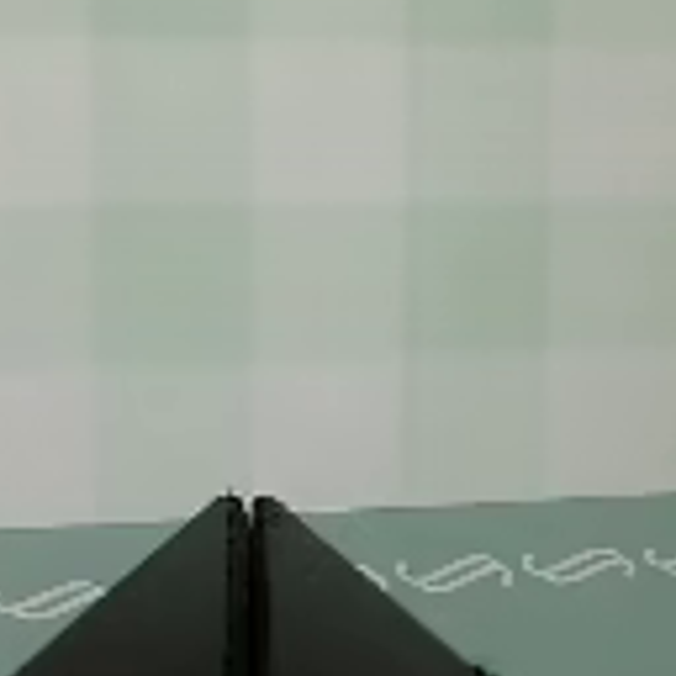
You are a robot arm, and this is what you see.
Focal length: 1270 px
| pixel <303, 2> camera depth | 31.2 cm |
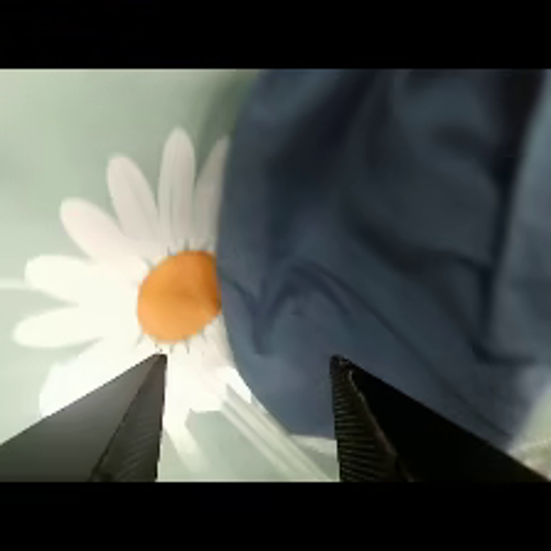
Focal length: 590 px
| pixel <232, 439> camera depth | 27.1 cm |
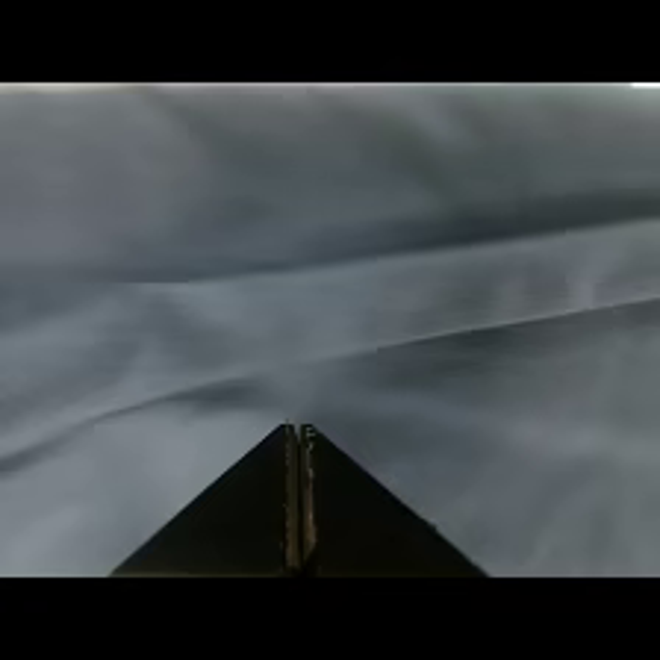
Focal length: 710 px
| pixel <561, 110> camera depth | 25.4 cm |
